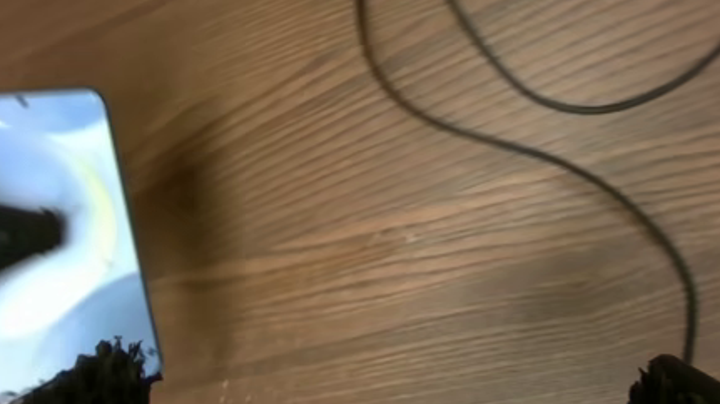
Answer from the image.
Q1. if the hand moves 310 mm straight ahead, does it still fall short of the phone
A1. no

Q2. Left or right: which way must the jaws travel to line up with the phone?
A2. left

